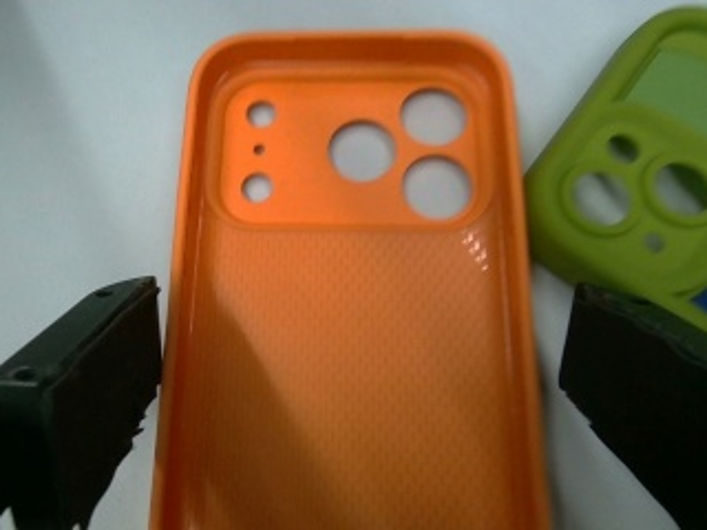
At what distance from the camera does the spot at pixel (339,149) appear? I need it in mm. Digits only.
108
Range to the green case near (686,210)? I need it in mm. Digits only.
110
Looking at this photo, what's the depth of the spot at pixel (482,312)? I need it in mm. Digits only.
99
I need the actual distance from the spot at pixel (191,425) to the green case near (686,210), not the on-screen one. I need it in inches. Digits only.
4.5
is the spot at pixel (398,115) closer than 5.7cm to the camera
No
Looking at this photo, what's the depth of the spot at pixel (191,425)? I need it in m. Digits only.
0.091
